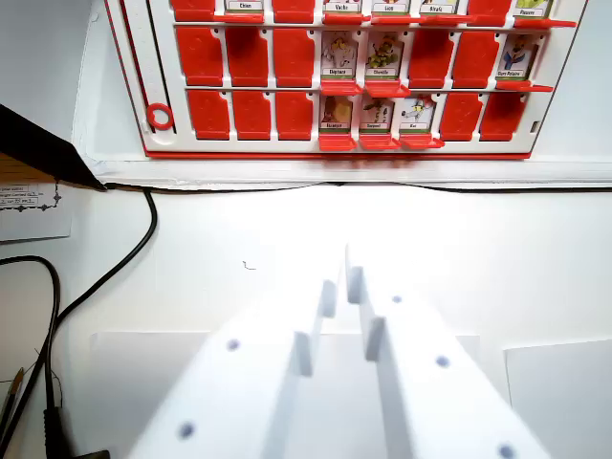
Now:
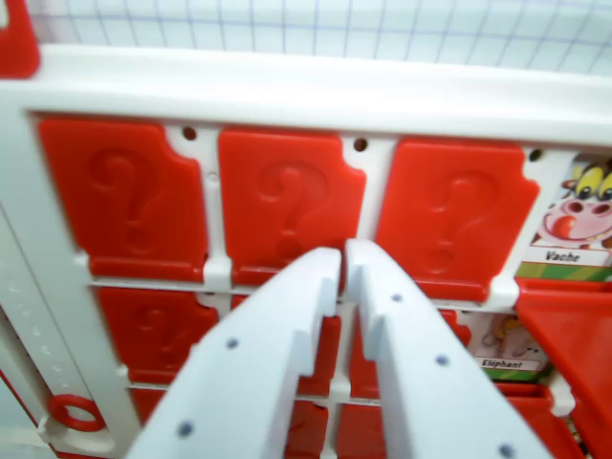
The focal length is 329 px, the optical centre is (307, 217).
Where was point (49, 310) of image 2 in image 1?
[155, 44]
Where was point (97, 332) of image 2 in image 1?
[174, 52]
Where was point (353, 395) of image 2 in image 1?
[277, 85]
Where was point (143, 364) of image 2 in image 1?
[192, 72]
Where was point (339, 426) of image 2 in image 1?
[275, 110]
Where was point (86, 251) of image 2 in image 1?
[173, 6]
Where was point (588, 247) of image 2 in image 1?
[349, 0]
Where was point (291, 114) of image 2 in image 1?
out of view
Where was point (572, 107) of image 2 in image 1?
out of view
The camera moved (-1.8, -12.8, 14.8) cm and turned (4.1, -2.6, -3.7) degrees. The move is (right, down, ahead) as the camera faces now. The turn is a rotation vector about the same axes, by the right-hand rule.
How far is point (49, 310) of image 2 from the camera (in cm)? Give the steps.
Match in image 1: (155, 44)
Lens distortion: small
With the camera's turn undone = (155, 44) rotated by (-4.1, 2.6, 3.7) degrees = (188, 67)
Parallax in y = 67 − 310 = -243 px
Pixels from centre = 67 − 217 = -150 px
Depth = (focal length × move down − pixels from centre × move ahead) / parallax = (329 × (-12.8) − (-150) × 14.8) / (-243) = (-4211.2 − (-2220)) / (-243) = -1991.2 / (-243) = 8.2 cm
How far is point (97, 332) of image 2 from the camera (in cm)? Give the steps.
Match in image 1: (174, 52)
Lens distortion: small
With the camera's turn undone = (174, 52) rotated by (-4.1, 2.6, 3.7) degrees = (205, 76)
Parallax in y = 76 − 332 = -256 px
Pixels from centre = 76 − 217 = -141 px
Depth = (focal length × move down − pixels from centre × move ahead) / parallax = (329 × (-12.8) − (-141) × 14.8) / (-256) = (-4211.2 − (-2086.8)) / (-256) = -2124.4 / (-256) = 8.3 cm
